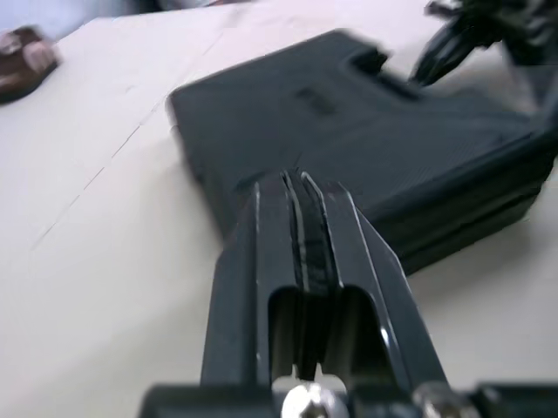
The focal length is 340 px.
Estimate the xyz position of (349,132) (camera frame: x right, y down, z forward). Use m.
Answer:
(0.039, -0.043, 0.195)

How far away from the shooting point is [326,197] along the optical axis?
0.073 metres

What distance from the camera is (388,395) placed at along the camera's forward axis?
53mm

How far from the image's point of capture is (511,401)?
0.048 meters

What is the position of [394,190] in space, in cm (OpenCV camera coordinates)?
(5.3, -0.8, 15.8)

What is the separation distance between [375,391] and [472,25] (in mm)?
285

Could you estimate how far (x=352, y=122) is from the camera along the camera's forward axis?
0.202 metres

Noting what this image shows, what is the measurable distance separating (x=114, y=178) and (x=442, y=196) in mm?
284

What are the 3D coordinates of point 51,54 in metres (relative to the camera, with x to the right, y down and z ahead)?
(-0.390, -0.263, 0.579)

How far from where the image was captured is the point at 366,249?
0.206 ft

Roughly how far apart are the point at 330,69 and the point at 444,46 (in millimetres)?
90

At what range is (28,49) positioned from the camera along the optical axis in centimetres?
53.5

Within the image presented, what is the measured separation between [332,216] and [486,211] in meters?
0.140

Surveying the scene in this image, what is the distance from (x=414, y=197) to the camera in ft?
0.506

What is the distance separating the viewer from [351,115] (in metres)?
0.207

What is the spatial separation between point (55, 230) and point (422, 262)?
0.947 feet

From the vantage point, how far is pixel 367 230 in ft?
0.218

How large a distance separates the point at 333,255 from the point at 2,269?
0.321 metres
